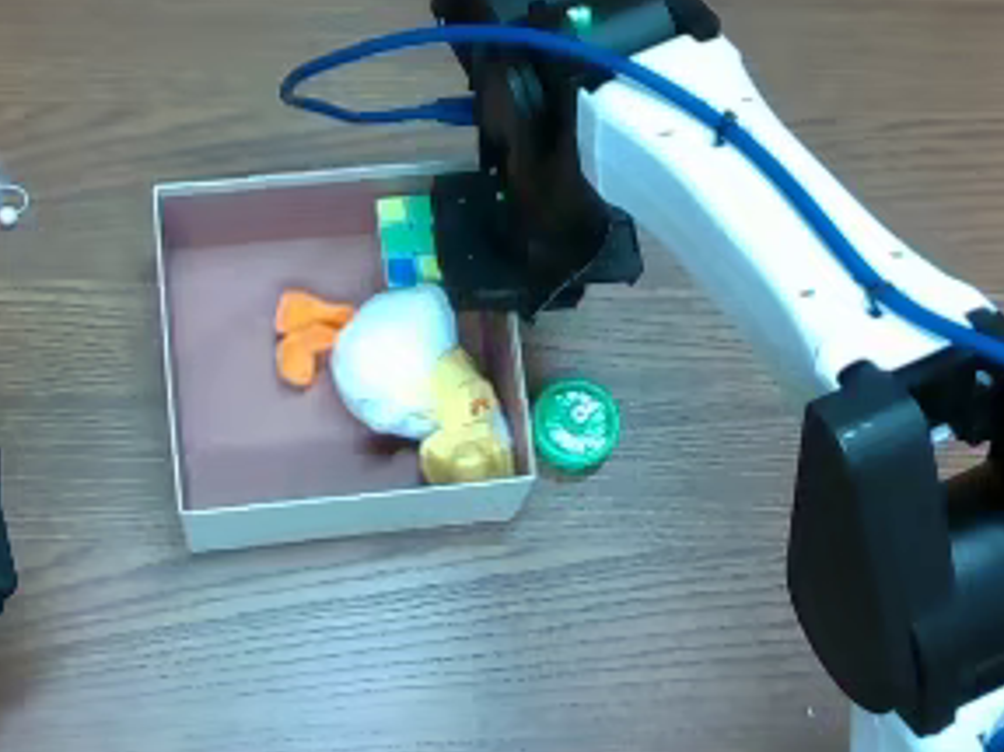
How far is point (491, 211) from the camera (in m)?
0.781
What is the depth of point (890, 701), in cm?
52.6
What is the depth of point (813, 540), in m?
0.534
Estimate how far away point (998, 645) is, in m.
0.524
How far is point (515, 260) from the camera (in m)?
0.786
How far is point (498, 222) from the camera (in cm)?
77.5
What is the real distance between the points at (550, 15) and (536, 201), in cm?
11.1
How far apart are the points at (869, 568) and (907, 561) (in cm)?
1.2
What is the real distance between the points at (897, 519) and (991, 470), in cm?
7.4
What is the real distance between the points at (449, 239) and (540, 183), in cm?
9.0
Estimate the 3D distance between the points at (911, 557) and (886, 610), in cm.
1.9
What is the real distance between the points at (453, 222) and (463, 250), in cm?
1.6
